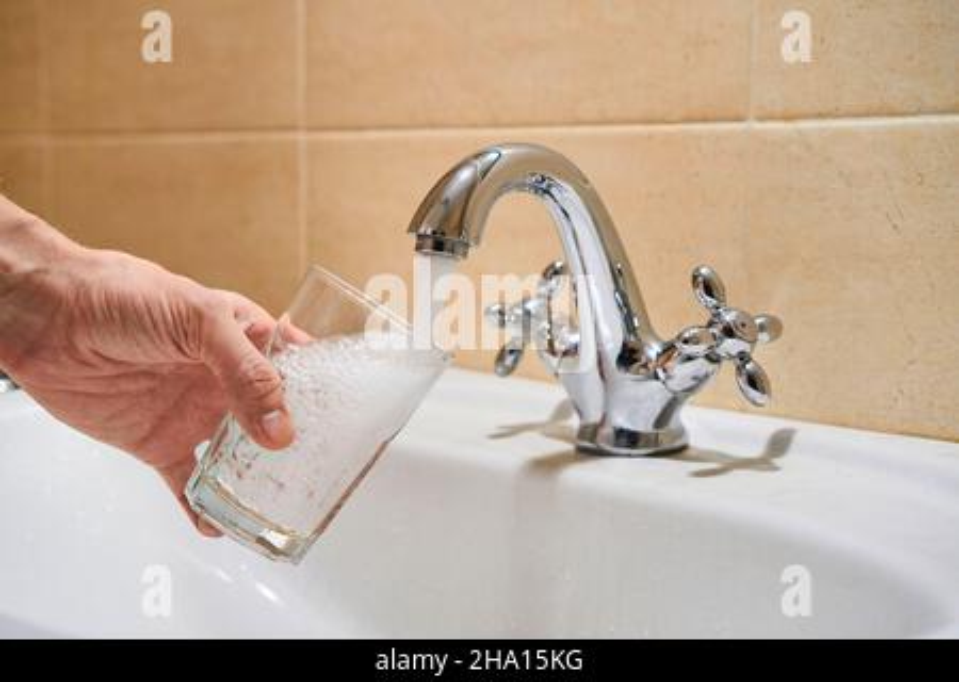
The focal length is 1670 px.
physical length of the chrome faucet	191 millimetres
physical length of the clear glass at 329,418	110 millimetres
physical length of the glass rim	68 millimetres
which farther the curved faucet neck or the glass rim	the curved faucet neck
